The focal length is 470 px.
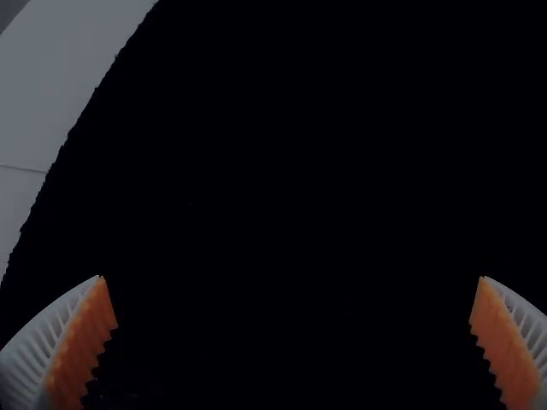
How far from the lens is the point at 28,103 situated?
30.5 cm

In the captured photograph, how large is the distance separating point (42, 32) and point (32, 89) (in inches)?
3.66

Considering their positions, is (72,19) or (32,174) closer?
(32,174)

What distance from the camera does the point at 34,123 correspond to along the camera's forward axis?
11.53 inches

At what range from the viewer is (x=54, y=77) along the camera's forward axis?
1.049 ft

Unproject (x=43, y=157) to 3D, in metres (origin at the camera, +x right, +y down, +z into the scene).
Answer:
(-0.174, -0.038, 0.275)

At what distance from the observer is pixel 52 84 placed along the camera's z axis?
31.4cm

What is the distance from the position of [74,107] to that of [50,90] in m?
0.040

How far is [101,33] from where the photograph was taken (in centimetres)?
34.7

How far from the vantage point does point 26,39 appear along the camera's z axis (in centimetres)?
35.4

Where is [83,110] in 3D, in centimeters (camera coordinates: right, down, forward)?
(-15.0, -7.2, 29.0)

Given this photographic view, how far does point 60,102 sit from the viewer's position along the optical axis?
303mm

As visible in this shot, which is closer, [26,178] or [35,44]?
[26,178]

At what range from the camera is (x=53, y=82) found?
0.316m

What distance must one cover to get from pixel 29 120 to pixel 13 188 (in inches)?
2.53

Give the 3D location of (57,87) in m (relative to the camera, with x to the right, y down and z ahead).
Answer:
(-0.189, -0.099, 0.312)

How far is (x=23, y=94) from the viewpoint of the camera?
1.022ft

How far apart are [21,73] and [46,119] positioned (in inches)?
3.37

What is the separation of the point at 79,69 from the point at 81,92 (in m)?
0.032
